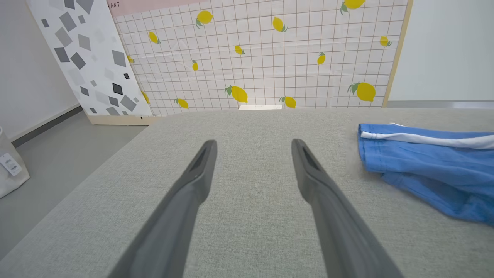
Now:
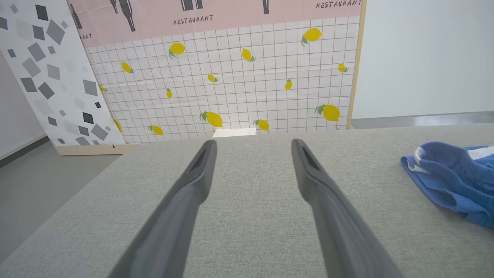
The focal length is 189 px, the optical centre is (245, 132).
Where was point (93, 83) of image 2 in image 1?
[121, 54]
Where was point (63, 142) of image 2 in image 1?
[95, 111]
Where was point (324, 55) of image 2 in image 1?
[365, 26]
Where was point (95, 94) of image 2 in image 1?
[124, 65]
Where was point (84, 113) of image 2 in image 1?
[113, 84]
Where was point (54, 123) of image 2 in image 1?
[87, 93]
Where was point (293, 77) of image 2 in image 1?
[327, 51]
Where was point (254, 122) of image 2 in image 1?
[281, 99]
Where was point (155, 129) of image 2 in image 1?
[181, 102]
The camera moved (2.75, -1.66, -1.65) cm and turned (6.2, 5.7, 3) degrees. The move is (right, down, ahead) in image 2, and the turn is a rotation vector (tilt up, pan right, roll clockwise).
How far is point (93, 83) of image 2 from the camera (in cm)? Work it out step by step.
In image 1: (121, 54)
Lens distortion: small
Without the rotation = (121, 54) rotated by (-6.2, -5.7, -3) degrees = (94, 79)
Disparity in y = 79 - 83 = -4 px, too small to triangulate
Depth by eye ≈ 97.9 cm
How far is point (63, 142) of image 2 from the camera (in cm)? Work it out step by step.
In image 1: (95, 111)
Lens distortion: too large to triangulate
Depth by eye ≈ 125.4 cm
